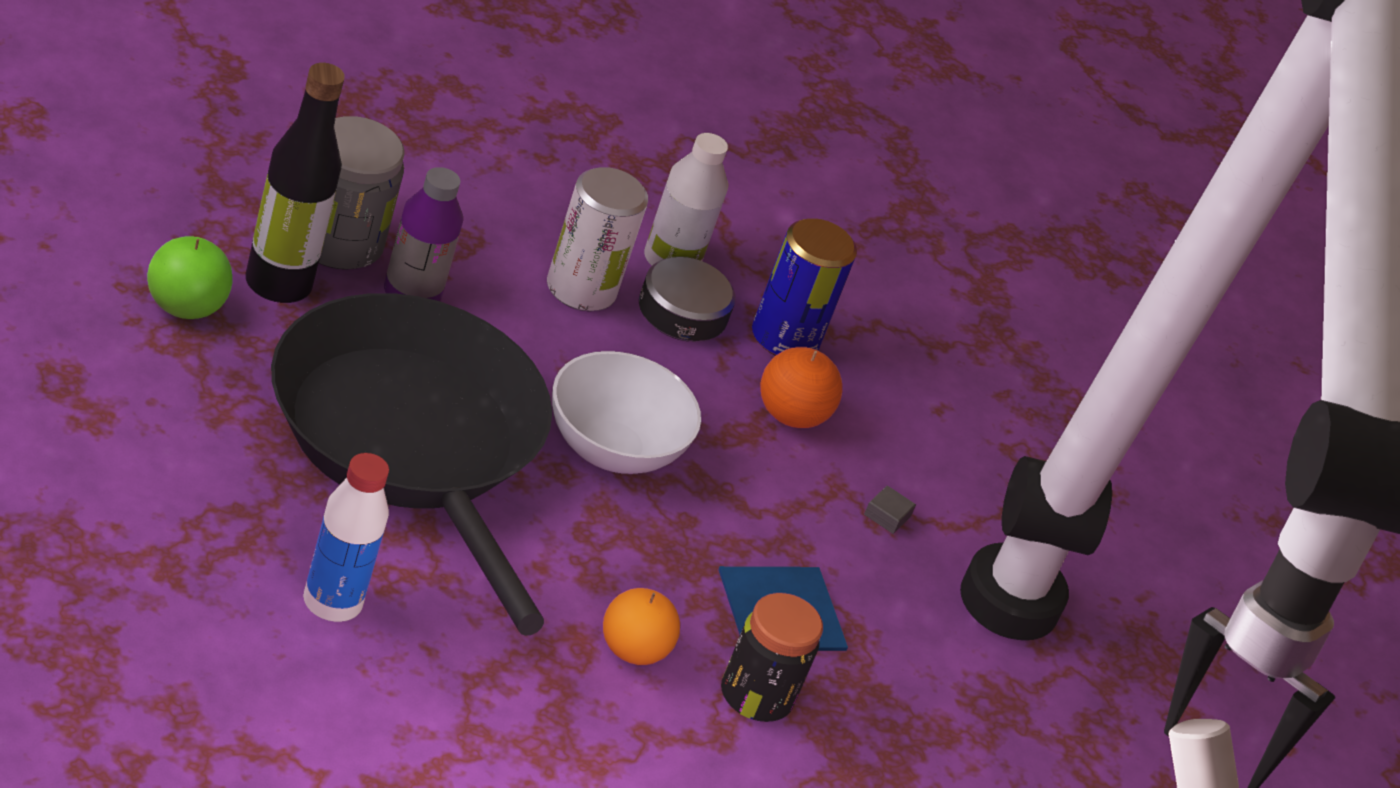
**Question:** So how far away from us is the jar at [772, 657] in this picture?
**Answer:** about 7.6 feet

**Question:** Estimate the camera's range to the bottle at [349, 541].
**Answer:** about 7.5 feet

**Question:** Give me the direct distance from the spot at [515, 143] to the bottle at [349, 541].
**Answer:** about 2.2 feet

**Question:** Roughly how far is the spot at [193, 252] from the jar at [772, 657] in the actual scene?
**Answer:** about 2.0 feet

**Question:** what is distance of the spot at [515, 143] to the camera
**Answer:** about 9.3 feet

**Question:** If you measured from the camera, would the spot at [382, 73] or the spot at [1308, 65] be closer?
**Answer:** the spot at [1308, 65]

